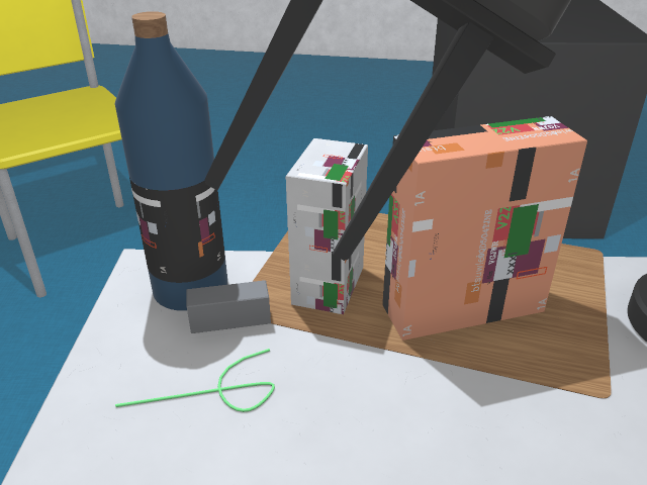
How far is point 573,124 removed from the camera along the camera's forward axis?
1.909m

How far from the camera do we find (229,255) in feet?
2.604

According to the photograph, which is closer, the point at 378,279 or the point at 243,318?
the point at 243,318

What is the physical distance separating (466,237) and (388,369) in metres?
0.152

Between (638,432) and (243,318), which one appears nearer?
(638,432)

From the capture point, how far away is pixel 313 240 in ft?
2.136

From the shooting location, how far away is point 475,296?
2.146ft

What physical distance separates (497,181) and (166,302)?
15.00 inches

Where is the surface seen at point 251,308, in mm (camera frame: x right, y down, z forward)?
(-77, 70, 666)

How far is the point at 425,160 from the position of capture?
548mm

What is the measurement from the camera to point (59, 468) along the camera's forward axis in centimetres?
53.3

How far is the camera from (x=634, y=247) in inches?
82.74

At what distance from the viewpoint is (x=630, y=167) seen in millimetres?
2582

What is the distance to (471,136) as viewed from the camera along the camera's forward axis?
0.588 meters

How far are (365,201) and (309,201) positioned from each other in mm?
400

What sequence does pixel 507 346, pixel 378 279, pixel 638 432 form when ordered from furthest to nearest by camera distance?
pixel 378 279 → pixel 507 346 → pixel 638 432

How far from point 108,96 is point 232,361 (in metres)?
1.604

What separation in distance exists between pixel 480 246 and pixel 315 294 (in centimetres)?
18.7

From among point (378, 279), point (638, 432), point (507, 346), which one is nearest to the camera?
point (638, 432)

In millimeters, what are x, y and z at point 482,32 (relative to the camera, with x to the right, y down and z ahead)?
(56, -74, 221)

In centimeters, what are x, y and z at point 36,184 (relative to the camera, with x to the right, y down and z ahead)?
(-113.5, -23.0, 247.8)

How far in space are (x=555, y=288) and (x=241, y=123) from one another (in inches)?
23.74

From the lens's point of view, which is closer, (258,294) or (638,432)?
(638,432)
